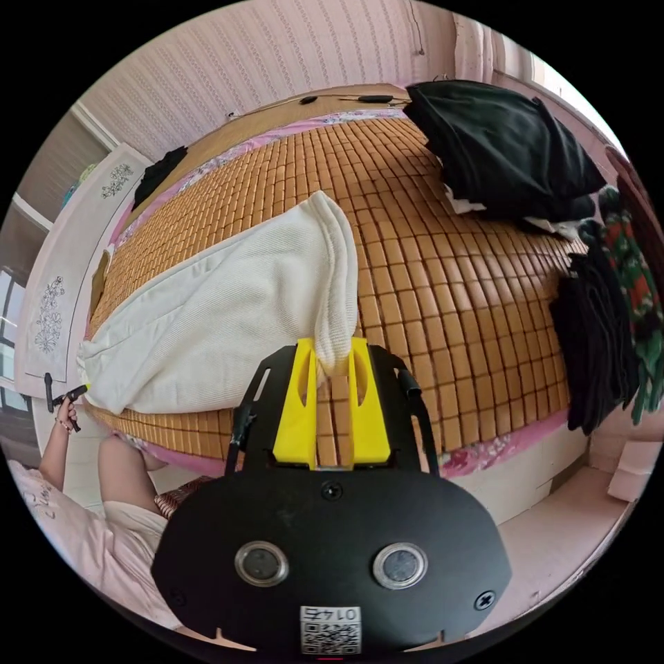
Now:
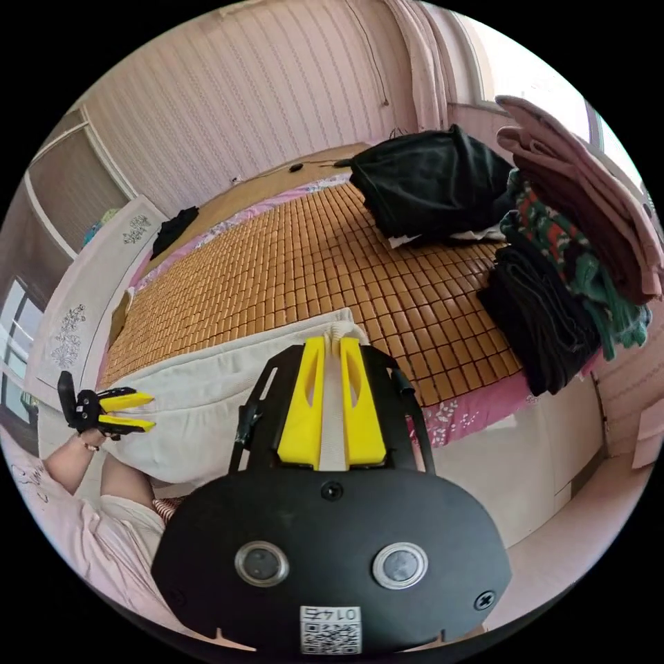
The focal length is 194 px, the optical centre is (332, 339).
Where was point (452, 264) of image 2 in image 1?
[525, 255]
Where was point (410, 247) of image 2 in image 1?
[478, 217]
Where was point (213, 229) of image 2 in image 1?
[201, 168]
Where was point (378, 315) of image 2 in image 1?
[441, 311]
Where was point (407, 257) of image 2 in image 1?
[475, 230]
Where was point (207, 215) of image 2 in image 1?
[197, 154]
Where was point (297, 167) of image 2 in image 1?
[309, 100]
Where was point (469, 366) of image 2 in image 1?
[531, 397]
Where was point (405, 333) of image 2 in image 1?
[474, 344]
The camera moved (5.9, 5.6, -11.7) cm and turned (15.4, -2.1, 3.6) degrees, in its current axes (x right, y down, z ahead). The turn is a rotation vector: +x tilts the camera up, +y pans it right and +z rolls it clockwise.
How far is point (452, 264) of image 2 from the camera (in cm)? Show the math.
Match in image 1: (525, 255)
Lens distortion: too large to triangulate
Depth: about 33.1 cm
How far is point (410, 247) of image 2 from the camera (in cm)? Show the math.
Match in image 1: (478, 217)
Lens distortion: too large to triangulate
Depth: about 37.6 cm
